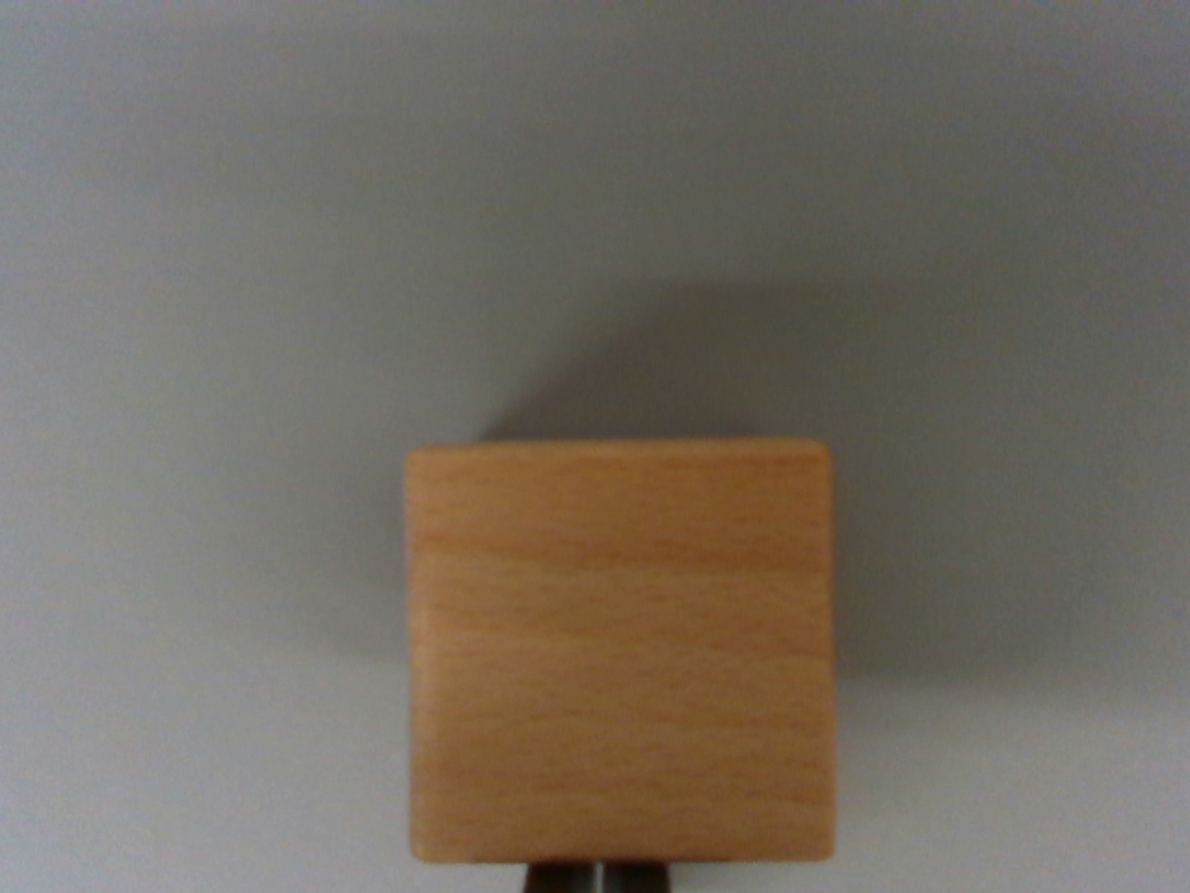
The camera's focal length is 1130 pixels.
Is the breadth of the light wooden cube smaller than 2cm?
No
Estimate the camera's range to the light wooden cube. Reply in plain English.
I'd say 11.8cm.
